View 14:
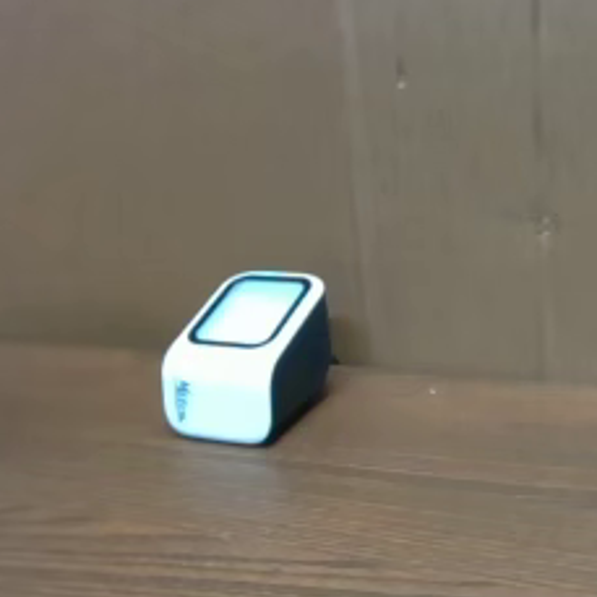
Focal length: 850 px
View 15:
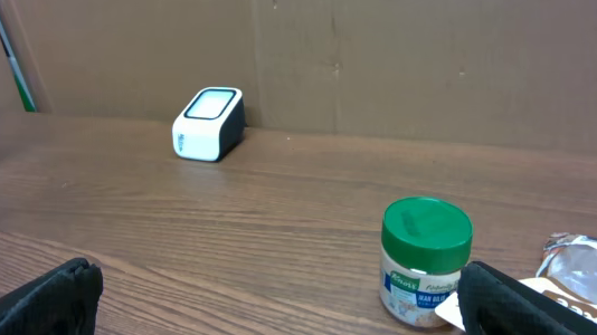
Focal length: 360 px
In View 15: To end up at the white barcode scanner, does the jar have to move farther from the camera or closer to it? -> farther
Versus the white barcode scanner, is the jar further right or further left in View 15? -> right
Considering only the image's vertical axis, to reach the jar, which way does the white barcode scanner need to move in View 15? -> down
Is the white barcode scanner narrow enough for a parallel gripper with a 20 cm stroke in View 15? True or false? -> True
